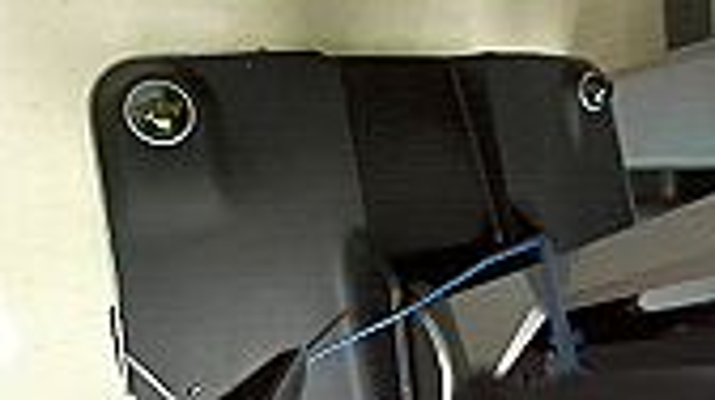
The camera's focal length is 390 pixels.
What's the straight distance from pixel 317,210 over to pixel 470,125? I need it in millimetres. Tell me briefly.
Looks like 244 mm.
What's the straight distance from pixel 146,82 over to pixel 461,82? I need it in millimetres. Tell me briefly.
Looks like 363 mm.
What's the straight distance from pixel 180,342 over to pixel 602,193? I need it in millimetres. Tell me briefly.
Looks like 545 mm.
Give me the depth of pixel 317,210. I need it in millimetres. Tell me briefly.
It's 372 mm away.
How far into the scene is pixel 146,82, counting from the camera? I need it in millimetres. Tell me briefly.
I'd say 325 mm.
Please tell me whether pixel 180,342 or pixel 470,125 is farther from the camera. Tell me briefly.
Pixel 470,125, it's more distant.
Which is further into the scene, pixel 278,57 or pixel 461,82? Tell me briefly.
Pixel 461,82 sits farther back.
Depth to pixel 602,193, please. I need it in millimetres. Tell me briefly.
Pixel 602,193 sits about 533 mm away.
